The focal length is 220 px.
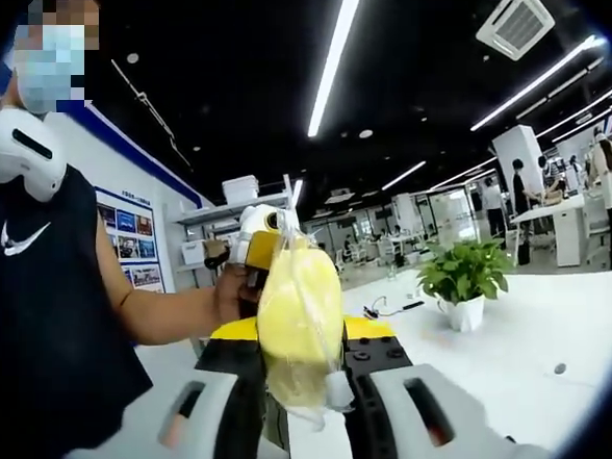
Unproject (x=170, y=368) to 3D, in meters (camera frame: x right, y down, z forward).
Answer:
(-1.234, 1.296, 1.423)

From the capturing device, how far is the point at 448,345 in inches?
21.43

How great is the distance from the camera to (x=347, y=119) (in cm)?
271.2

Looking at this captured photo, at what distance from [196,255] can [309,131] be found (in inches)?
79.08

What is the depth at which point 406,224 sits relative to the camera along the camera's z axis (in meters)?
5.409

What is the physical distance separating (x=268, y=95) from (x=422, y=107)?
7.277 feet

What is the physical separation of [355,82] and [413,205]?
14.086 feet

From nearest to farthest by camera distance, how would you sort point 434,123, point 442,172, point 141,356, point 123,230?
point 141,356 → point 123,230 → point 434,123 → point 442,172

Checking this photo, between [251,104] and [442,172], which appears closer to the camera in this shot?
[251,104]

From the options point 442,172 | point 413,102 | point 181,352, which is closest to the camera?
point 181,352

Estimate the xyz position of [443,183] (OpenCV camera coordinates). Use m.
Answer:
(3.716, -1.201, 4.985)

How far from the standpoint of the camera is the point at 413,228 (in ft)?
17.521

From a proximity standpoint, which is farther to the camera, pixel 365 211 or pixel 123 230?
pixel 365 211

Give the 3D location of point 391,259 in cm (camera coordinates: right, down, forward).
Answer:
(221.4, 78.9, 534.0)

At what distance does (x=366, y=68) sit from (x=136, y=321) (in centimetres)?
253.5

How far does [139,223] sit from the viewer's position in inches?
64.81

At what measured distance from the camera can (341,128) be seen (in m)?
2.929

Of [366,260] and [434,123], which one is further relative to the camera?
[366,260]

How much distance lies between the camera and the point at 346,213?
5932 millimetres

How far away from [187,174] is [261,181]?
63.38 inches

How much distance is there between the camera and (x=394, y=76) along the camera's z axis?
189.4 cm

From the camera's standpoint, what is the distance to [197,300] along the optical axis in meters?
0.288

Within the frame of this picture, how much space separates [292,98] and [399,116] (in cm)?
167.1
